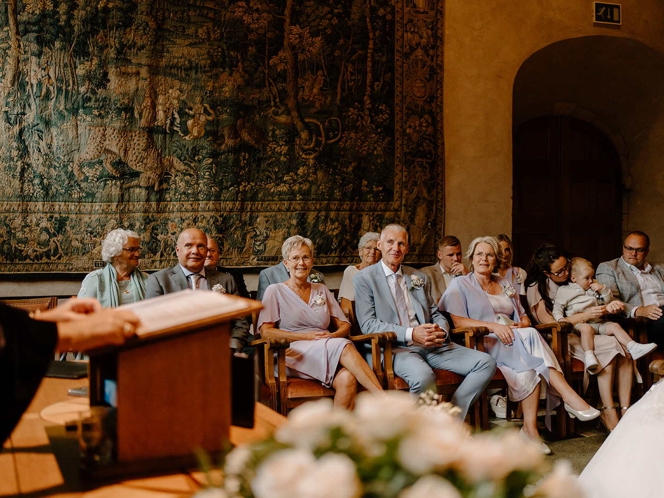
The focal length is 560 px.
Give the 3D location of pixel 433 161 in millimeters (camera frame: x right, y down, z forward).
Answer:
(1147, -989, 6309)

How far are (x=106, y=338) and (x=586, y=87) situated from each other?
8.07 m

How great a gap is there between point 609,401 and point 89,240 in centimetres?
478

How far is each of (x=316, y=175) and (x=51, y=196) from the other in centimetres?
258

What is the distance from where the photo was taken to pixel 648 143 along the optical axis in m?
7.77

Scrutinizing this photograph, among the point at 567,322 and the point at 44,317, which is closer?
the point at 44,317

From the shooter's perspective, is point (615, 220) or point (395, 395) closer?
point (395, 395)

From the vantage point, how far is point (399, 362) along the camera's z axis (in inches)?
162

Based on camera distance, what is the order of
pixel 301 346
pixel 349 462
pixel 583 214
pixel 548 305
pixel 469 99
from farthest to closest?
pixel 583 214 → pixel 469 99 → pixel 548 305 → pixel 301 346 → pixel 349 462

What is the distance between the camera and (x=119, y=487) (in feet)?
3.62

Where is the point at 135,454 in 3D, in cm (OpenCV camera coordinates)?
(-40, 42, 115)

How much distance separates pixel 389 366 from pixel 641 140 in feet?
19.8

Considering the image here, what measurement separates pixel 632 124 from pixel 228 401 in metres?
8.40

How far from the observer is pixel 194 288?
4300 mm

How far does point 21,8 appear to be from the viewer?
517cm

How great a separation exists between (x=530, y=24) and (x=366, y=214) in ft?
10.1

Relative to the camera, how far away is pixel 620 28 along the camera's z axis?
6834 mm

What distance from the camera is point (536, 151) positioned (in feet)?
26.1

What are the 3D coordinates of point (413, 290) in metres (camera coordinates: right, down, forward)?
(0.67, 0.34, 4.56)

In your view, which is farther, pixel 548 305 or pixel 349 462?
pixel 548 305

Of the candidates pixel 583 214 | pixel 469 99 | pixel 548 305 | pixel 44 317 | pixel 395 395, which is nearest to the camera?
pixel 395 395

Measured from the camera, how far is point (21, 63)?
5195mm

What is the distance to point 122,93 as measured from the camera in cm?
540
